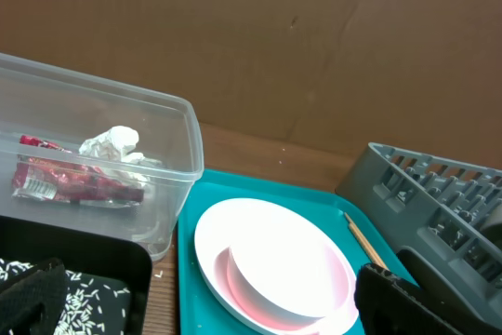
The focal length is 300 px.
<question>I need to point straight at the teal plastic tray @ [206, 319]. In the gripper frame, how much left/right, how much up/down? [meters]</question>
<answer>Left: 0.005 m and down: 0.164 m</answer>
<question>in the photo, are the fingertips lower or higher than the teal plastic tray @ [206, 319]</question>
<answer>Higher</answer>
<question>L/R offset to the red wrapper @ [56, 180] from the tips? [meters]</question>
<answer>Left: 0.122 m</answer>
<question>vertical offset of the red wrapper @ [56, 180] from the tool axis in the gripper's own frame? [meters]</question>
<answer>Down: 0.040 m</answer>
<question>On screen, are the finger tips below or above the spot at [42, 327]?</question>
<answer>Above</answer>
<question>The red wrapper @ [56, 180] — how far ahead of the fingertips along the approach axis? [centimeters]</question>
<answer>13.6 cm</answer>
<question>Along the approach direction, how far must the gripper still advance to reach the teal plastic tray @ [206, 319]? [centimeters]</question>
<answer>10.9 cm</answer>
